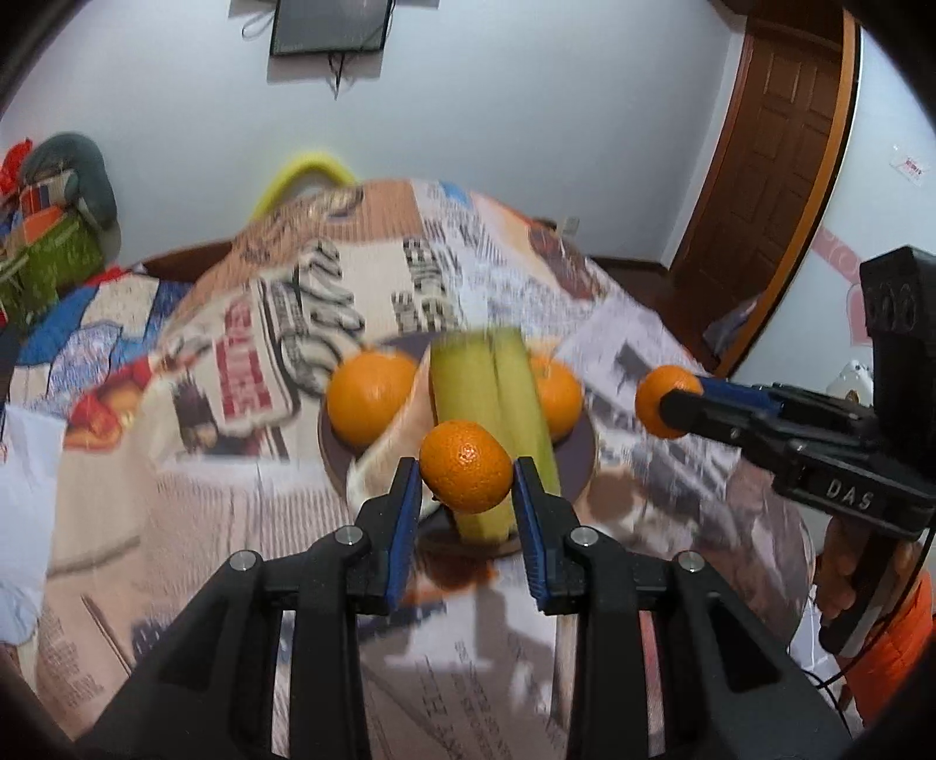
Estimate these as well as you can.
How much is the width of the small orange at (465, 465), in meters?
Roughly 0.026 m.

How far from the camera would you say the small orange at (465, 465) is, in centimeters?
Roughly 10.8 cm.

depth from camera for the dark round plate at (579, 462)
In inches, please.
Roughly 9.2 in.

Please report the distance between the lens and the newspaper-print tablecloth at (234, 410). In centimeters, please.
Roughly 21.6 cm.

